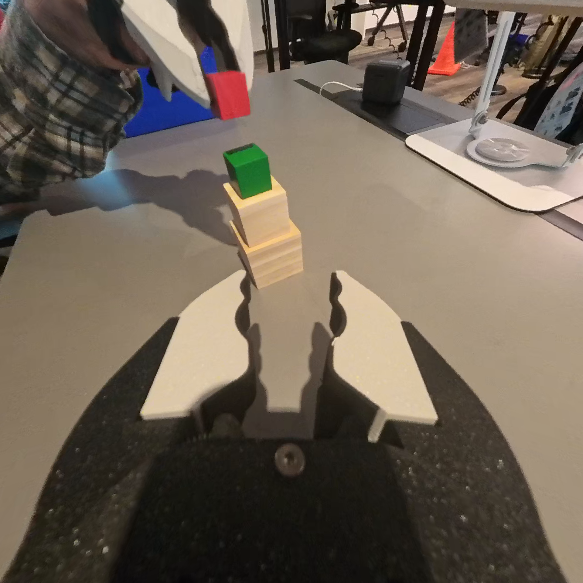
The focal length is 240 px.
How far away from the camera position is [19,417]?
18.9 centimetres

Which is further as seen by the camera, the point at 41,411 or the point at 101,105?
the point at 101,105

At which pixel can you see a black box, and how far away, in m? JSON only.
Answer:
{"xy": [386, 80], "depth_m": 0.466}

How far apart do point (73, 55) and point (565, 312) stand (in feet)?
1.522

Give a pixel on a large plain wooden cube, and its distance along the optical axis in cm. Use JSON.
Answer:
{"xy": [274, 255], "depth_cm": 21.8}

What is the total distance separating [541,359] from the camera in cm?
18.2

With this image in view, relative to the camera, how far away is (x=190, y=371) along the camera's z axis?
0.233 feet

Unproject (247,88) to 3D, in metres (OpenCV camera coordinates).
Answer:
(-0.026, -0.121, 0.146)

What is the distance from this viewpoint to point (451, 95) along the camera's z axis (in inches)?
95.65

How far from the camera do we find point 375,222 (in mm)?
289

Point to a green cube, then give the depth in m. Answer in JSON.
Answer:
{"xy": [249, 172], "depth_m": 0.168}

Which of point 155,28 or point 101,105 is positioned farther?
point 101,105

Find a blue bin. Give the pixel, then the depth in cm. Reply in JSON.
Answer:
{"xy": [164, 107], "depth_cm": 48.4}

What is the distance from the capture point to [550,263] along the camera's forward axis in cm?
23.2

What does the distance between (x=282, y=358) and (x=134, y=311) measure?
156 mm

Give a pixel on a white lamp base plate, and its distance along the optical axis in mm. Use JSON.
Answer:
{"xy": [492, 170], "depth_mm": 325}

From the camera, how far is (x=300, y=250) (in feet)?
0.751

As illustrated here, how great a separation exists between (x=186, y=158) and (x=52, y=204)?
0.214m

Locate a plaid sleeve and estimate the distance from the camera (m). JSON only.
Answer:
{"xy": [53, 116], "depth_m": 0.236}

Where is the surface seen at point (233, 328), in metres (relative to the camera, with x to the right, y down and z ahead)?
(-0.021, 0.013, 0.087)

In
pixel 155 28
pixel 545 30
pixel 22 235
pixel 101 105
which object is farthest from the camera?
pixel 545 30

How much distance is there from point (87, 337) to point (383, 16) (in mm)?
5288

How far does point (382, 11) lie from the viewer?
12.942 ft
